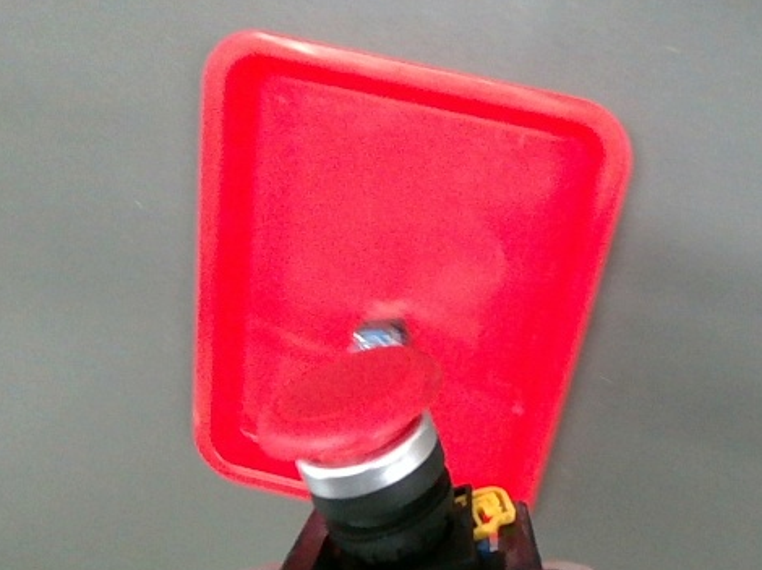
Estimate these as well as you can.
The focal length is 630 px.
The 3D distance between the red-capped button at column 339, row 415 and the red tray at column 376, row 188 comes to 31.6cm.
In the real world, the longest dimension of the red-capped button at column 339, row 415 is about 4.1cm.
